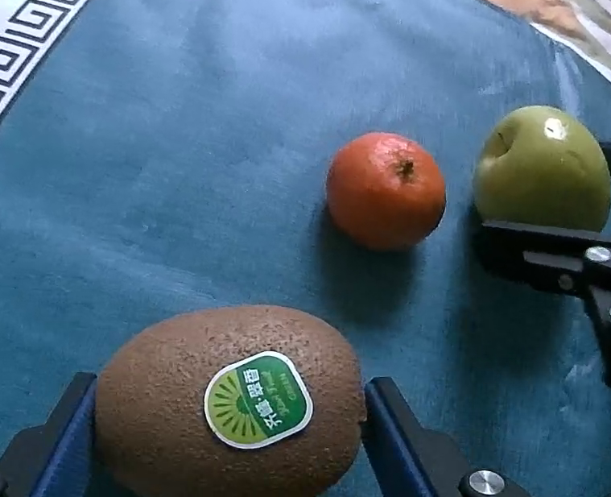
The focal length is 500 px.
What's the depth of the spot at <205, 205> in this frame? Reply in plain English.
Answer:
Looks like 153 millimeters.
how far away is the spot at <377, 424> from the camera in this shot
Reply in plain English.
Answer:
Its depth is about 101 millimeters.
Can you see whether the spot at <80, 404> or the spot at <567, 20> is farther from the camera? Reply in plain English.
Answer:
Looks like the spot at <567, 20>.
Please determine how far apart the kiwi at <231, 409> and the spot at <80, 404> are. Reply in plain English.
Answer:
Best guess: 32 millimeters.
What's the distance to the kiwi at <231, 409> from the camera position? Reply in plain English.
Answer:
That's 89 millimeters.
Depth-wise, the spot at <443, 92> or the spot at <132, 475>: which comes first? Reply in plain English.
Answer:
Closer: the spot at <132, 475>
